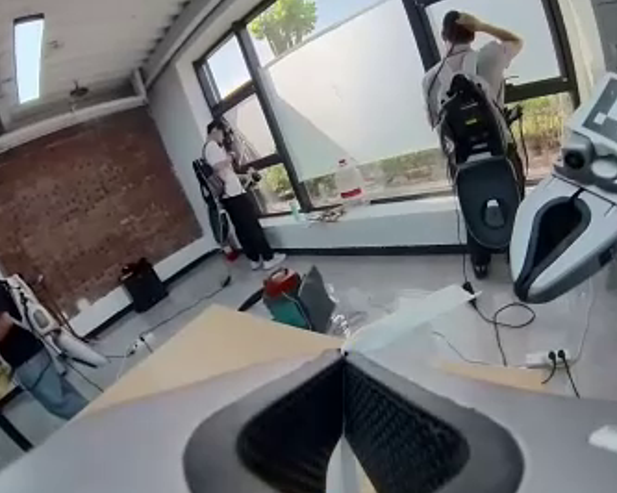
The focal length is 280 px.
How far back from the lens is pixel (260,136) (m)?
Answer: 3.063 meters.
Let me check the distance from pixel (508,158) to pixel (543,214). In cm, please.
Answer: 117.6 centimeters.
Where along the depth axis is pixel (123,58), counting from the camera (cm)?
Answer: 257.5 centimeters.
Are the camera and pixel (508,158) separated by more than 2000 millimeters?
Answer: Nope.
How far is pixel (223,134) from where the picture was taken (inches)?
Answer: 116.9 inches.
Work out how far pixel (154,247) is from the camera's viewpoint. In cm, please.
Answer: 377.0 centimeters.
